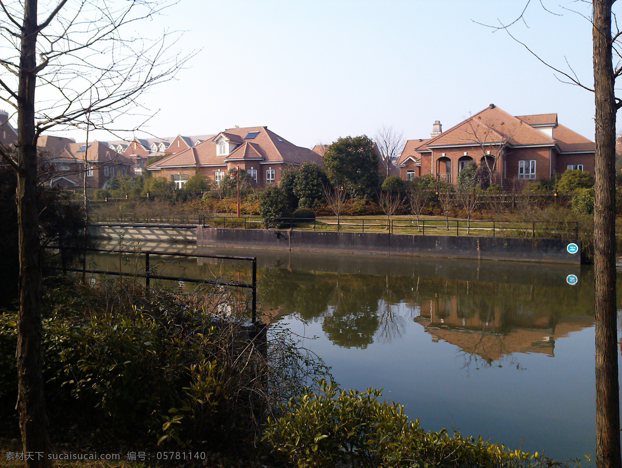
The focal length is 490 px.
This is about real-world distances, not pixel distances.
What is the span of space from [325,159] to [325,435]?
1305 inches

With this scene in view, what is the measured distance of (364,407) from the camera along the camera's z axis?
3.44m

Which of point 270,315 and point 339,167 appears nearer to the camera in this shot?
point 270,315

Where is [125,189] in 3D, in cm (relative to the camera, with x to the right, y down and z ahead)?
(-1655, -399, 4366)

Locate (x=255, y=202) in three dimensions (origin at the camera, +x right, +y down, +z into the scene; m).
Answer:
(-3.93, -2.21, 34.56)

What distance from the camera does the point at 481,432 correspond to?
17.7 feet

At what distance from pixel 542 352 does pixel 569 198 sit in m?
22.6

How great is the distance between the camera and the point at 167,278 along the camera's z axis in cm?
553

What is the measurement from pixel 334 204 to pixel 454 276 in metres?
15.7

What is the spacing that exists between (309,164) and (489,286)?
866 inches

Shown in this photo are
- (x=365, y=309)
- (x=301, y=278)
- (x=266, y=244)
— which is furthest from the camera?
(x=266, y=244)

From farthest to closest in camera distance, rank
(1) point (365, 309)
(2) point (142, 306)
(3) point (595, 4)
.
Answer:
(1) point (365, 309), (2) point (142, 306), (3) point (595, 4)

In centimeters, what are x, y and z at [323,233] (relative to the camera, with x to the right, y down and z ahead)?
(62, -4, 2508)

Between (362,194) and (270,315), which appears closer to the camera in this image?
(270,315)

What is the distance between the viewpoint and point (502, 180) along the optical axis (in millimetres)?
35594

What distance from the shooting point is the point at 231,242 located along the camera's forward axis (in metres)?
27.3

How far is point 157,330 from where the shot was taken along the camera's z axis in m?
4.23

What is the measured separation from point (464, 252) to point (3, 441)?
65.8ft

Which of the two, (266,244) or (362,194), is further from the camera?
(362,194)

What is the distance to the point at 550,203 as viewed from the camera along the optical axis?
27.0 metres

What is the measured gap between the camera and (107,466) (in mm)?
3455

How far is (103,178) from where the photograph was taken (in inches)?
2207

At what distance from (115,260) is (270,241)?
26.2ft
